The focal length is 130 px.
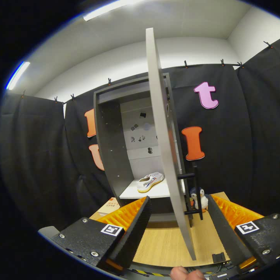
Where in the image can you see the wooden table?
(165,245)

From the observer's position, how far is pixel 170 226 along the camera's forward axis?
55.7 cm

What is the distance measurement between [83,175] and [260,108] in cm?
167.2

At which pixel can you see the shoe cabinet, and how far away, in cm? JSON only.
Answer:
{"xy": [110, 148], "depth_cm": 63.0}

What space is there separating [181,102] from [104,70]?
0.969 m

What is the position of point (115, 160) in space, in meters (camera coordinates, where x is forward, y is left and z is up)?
(0.645, 0.129, -0.116)

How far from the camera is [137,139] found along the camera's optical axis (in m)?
0.783

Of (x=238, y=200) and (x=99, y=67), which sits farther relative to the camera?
(x=99, y=67)

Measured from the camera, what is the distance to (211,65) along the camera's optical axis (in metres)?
0.792

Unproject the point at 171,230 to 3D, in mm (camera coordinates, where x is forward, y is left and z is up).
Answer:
(517, -121, -567)

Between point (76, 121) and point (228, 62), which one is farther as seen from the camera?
point (76, 121)

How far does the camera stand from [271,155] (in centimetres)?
52.9

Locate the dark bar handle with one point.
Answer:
(197, 190)

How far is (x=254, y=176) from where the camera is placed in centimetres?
67.2

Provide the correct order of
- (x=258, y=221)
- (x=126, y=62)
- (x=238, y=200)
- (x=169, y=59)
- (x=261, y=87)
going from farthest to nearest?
(x=126, y=62) > (x=169, y=59) > (x=238, y=200) > (x=261, y=87) > (x=258, y=221)

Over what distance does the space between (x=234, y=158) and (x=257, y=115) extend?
44.1cm

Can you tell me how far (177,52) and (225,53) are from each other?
488 millimetres

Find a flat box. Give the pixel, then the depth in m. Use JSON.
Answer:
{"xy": [109, 206], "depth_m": 0.763}

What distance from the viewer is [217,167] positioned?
802 mm

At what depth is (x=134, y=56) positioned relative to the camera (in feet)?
3.525

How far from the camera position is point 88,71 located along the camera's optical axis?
4.162ft
